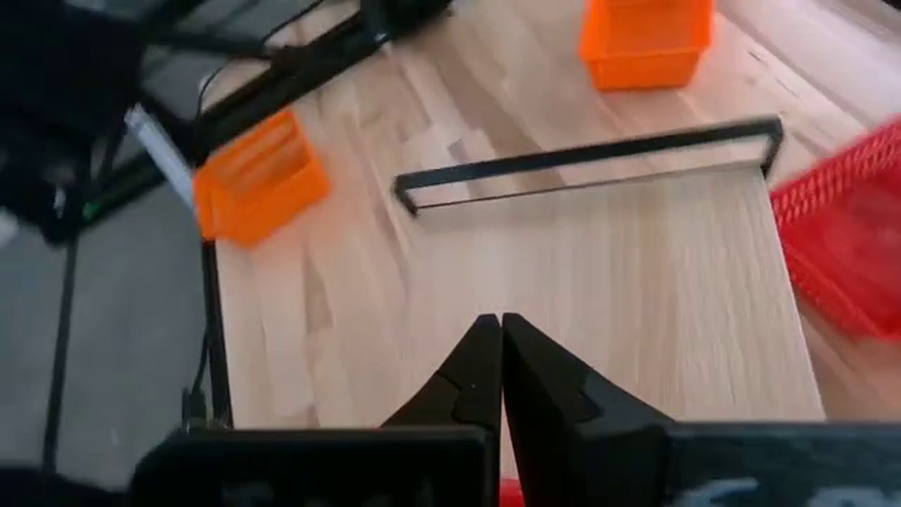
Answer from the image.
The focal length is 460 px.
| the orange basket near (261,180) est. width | 15.9 centimeters |
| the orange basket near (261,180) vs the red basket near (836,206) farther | the orange basket |
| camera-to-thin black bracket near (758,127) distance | 21.0 centimeters |
